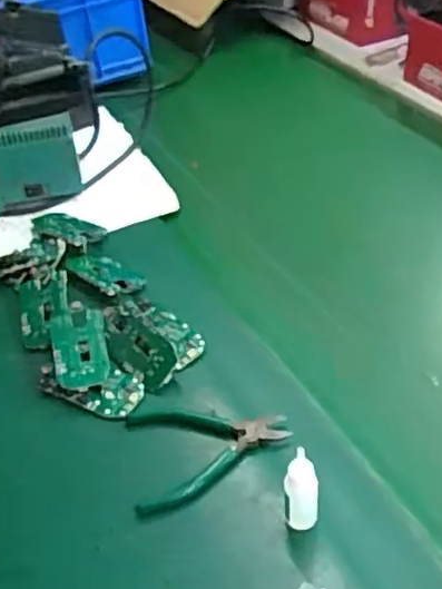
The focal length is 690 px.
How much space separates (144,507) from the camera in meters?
0.486

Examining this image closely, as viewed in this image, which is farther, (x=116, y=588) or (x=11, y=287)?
(x=11, y=287)

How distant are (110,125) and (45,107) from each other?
18.2 cm

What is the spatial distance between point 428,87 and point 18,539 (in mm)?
786

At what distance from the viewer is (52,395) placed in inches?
22.71

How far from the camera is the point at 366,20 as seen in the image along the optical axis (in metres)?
1.112

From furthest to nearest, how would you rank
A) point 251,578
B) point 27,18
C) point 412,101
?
point 412,101
point 27,18
point 251,578

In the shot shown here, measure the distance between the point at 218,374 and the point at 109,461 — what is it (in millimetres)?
133

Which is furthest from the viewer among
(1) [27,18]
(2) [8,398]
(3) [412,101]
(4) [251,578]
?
(3) [412,101]

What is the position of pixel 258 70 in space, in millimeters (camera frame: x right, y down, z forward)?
(62, -364, 1156)

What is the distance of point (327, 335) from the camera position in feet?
2.136

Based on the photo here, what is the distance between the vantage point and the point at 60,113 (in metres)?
0.773

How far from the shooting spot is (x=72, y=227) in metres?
0.752

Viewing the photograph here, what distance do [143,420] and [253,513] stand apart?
12.3cm

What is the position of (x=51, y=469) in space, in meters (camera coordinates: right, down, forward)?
(-0.130, 0.135, 0.521)

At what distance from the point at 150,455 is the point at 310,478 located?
140 millimetres

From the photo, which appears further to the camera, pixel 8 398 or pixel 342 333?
pixel 342 333

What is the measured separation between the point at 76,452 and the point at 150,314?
0.502 feet

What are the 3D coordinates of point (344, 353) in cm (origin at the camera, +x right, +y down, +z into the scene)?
(11.2, 5.5, 62.7)

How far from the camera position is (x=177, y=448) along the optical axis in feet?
1.726

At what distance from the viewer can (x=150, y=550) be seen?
18.16 inches

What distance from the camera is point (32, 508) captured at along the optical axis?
1.633ft

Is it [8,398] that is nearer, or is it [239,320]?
[8,398]
